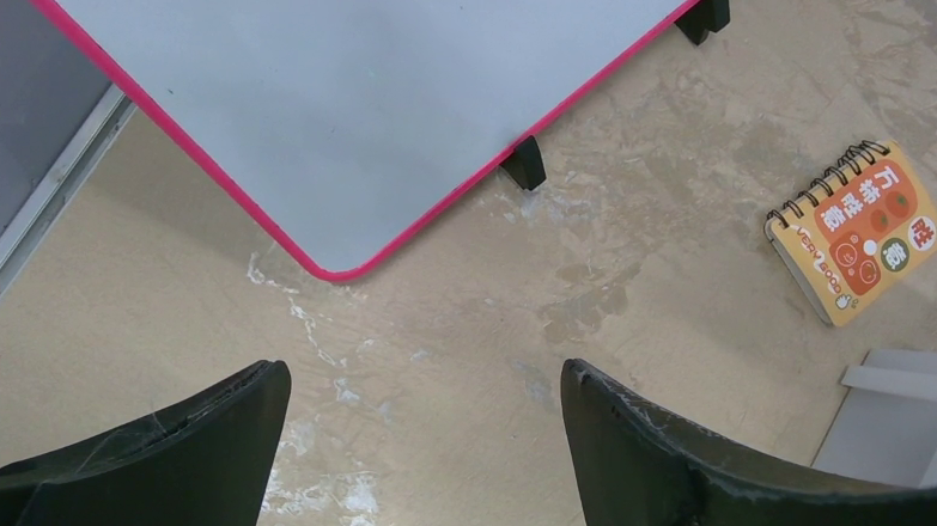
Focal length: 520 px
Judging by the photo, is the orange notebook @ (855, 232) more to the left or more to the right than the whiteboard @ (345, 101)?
right
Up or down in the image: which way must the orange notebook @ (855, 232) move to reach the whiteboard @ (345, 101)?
up
